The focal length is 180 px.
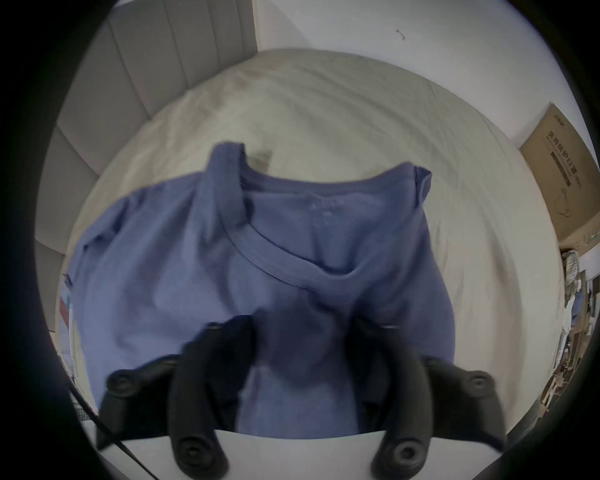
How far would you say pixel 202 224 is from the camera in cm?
14.2

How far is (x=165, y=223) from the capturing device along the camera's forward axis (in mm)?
149

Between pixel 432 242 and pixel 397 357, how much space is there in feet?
0.349

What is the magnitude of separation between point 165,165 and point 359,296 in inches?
9.69

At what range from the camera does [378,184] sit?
0.515ft

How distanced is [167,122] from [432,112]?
1.657ft

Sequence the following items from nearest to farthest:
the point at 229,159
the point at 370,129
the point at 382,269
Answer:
the point at 382,269 → the point at 229,159 → the point at 370,129

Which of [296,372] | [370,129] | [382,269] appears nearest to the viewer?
[296,372]

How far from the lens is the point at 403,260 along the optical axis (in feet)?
0.447

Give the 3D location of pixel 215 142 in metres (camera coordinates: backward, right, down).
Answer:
(-0.166, -0.096, -0.111)

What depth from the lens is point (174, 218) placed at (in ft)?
0.504

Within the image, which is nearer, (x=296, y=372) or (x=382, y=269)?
(x=296, y=372)

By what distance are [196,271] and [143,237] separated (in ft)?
0.293

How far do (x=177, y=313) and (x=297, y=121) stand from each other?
23.8cm

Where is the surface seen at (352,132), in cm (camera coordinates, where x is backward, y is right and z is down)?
(-17.3, 5.9, -12.4)

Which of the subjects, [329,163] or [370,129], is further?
[370,129]

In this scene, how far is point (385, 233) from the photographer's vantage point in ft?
0.458

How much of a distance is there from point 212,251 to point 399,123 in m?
0.283

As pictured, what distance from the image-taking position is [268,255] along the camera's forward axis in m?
0.143

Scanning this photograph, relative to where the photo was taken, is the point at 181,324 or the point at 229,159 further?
the point at 229,159

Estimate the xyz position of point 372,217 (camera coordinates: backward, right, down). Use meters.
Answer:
(-0.147, 0.063, -0.021)

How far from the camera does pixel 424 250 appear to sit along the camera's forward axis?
0.147 m

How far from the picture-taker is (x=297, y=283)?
5.30 inches
